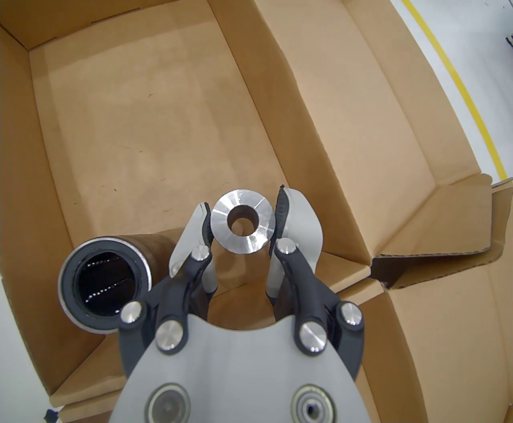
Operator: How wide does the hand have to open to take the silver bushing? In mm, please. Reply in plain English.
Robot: The width of the silver bushing is 37 mm.
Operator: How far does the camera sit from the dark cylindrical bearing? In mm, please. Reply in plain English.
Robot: The dark cylindrical bearing has a depth from the camera of 110 mm.
